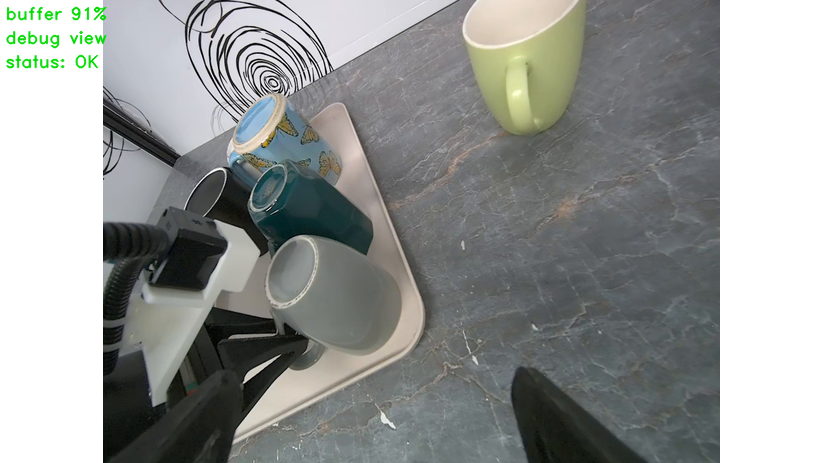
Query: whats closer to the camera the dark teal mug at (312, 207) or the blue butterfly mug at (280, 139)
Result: dark teal mug
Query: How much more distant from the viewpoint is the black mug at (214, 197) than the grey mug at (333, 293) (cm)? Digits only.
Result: 11.1
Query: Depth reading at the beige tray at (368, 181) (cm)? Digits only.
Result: 35.0
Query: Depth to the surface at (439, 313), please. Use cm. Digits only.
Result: 25.1
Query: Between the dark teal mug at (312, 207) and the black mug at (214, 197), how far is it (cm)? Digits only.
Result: 16.8
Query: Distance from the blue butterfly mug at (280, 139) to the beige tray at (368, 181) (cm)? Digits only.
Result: 11.2
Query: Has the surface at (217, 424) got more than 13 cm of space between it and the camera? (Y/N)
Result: N
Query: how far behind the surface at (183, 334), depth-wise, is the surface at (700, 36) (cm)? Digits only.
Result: 12.4
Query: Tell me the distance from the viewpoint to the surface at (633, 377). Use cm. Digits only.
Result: 19.1
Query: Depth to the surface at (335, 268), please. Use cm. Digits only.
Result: 20.1
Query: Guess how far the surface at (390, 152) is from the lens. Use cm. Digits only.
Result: 36.1
